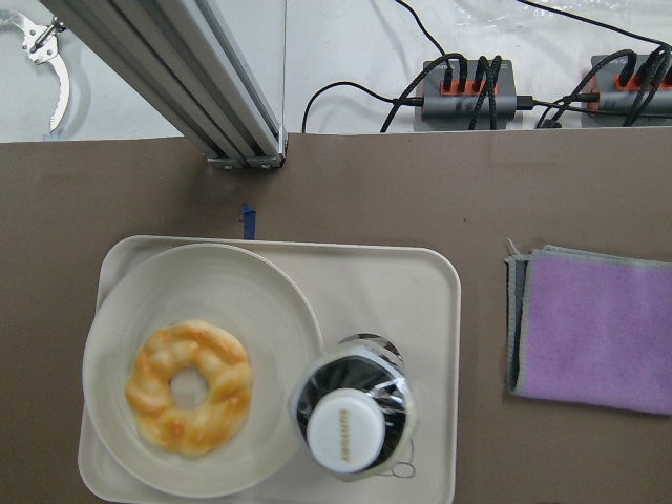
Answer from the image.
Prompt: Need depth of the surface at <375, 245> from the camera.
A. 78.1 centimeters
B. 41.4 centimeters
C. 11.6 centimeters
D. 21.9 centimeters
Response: B

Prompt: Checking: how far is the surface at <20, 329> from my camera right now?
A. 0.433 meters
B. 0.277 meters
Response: A

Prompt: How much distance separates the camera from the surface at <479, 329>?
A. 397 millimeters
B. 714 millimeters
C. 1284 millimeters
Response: A

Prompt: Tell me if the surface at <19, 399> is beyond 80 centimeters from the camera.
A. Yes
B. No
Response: B

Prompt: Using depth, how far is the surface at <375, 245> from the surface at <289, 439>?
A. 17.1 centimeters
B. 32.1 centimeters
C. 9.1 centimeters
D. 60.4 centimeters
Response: A

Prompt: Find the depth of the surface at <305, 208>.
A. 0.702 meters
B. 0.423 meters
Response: B

